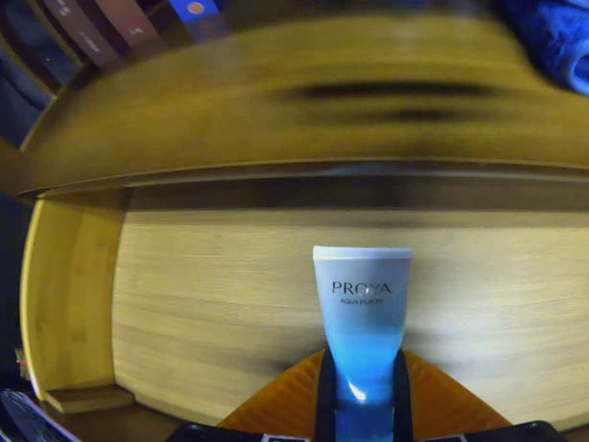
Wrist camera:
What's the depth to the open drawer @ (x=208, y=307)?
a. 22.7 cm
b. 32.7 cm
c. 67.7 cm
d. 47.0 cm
a
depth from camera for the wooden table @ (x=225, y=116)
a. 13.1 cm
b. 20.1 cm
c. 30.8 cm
a
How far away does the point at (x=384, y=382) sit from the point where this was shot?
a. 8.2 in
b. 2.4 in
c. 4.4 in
c
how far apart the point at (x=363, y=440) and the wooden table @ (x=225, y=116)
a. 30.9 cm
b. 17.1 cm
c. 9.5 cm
b
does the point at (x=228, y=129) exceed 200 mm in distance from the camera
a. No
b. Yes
a
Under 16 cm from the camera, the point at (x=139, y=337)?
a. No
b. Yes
a
